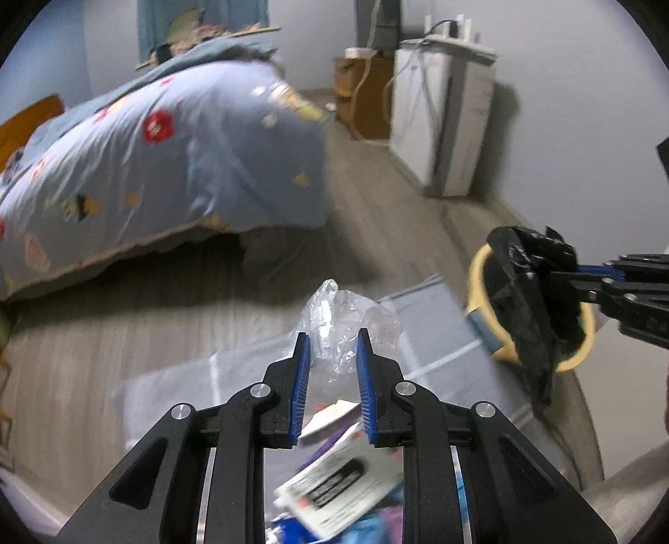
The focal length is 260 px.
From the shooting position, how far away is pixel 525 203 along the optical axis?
29.10 inches

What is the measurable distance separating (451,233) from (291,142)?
613mm

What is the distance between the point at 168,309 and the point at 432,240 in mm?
826

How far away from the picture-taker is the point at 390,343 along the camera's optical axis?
0.461 ft

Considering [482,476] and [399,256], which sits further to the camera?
[399,256]

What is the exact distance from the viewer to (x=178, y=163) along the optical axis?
0.441 metres

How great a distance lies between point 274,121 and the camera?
0.439 meters

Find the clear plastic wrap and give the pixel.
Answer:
(346, 321)

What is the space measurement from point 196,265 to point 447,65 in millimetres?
1013

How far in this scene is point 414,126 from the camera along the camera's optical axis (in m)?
0.892

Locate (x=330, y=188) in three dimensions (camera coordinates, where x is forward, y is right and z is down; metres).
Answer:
(1.012, -0.014, -0.330)

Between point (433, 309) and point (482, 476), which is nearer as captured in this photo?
point (482, 476)

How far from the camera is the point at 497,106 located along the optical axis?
0.710 metres

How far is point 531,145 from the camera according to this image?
2.063ft

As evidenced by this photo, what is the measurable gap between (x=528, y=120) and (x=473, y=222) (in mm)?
452

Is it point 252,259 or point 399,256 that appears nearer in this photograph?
point 252,259

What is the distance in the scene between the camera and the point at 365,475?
0.185 metres

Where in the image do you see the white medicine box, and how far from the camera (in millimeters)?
[338, 488], 177 millimeters

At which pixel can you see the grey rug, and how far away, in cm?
(437,317), 34.7 cm

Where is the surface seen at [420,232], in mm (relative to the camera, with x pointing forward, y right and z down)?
(830, 284, -131)
